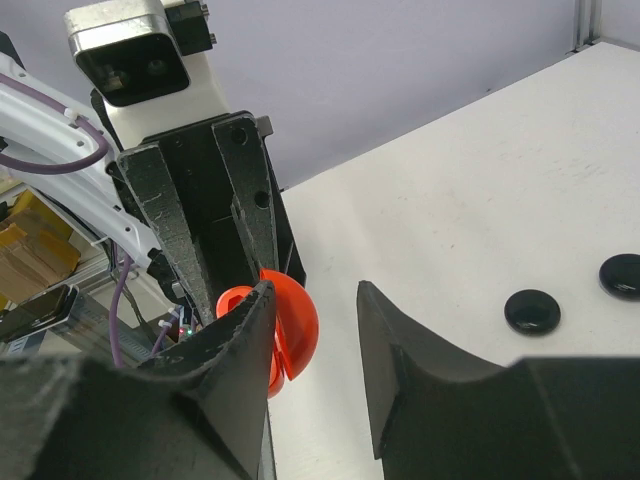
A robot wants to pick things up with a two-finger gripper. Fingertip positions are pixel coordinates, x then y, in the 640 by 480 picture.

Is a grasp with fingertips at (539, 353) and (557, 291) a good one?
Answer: Yes

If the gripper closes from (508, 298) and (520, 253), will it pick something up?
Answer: No

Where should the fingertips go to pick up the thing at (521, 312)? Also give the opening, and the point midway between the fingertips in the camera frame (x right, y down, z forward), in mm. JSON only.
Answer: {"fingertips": [[493, 315], [572, 318]], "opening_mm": 70, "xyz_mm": [209, 74, 384]}

